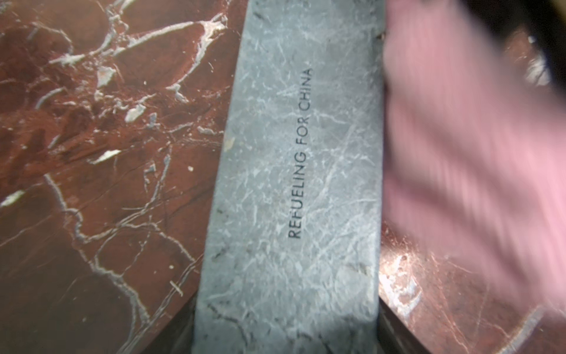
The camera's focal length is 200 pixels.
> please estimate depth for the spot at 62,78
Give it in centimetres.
Depth: 12.2 centimetres.
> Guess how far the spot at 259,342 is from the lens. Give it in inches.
It's about 2.5 inches away.
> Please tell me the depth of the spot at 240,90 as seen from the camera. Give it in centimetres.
Estimated at 8.5 centimetres.
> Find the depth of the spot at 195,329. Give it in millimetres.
Somewhere near 66 millimetres.
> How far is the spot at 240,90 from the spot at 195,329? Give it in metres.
Around 0.085 metres, point to point.
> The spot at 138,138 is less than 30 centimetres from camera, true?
Yes
